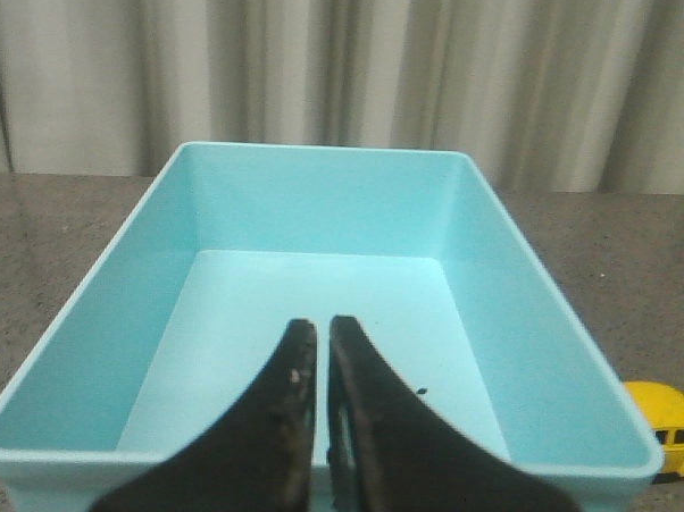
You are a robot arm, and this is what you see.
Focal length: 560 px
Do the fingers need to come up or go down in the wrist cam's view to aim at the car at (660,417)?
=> down
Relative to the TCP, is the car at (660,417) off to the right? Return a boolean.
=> true
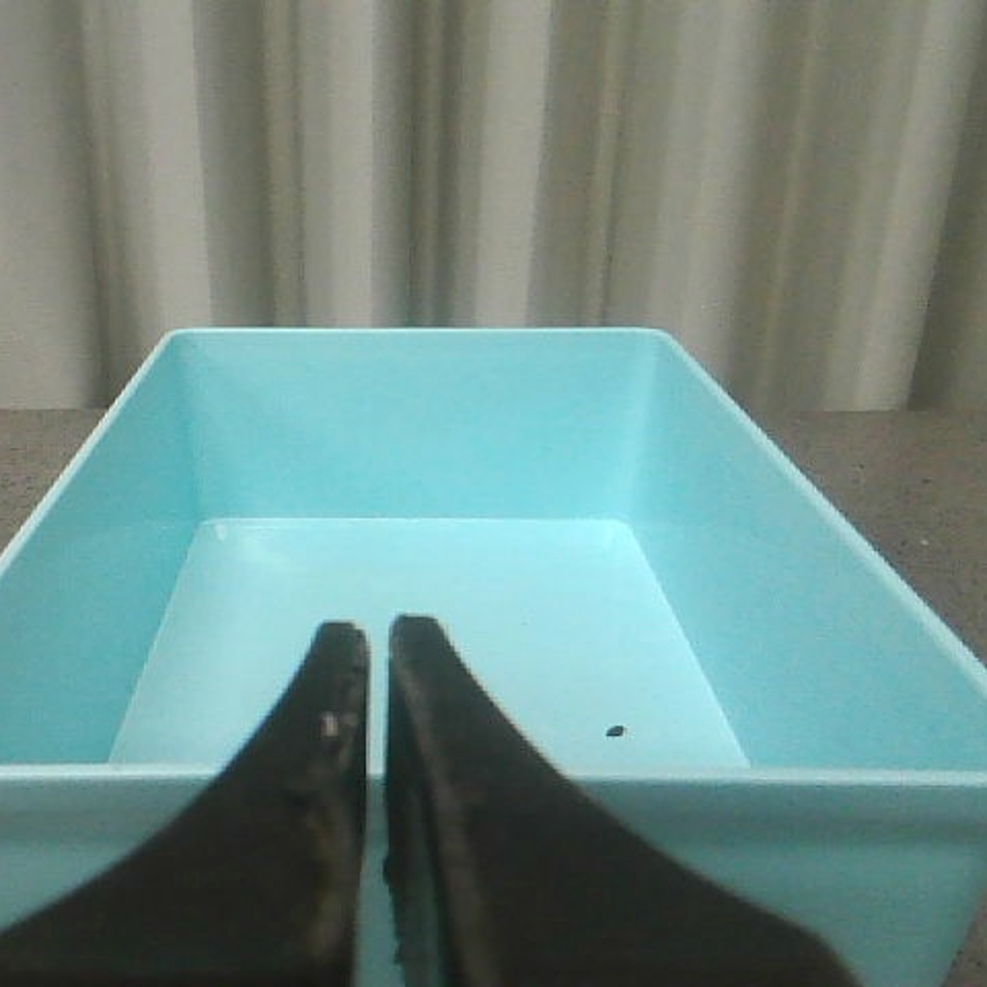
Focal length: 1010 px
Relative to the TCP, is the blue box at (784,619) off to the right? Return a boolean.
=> true
